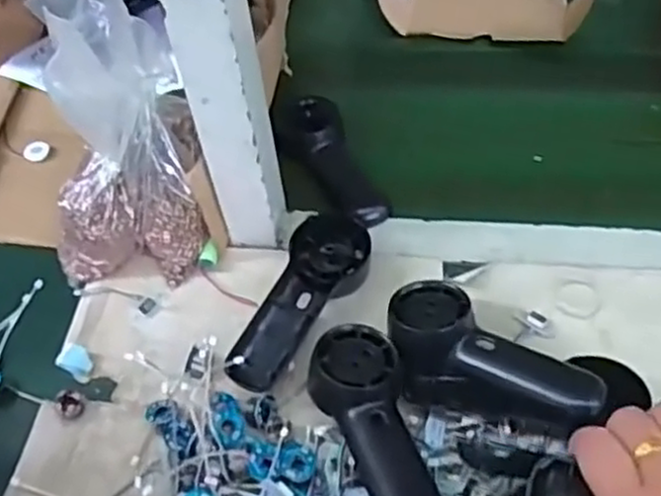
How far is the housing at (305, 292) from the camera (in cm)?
54.2
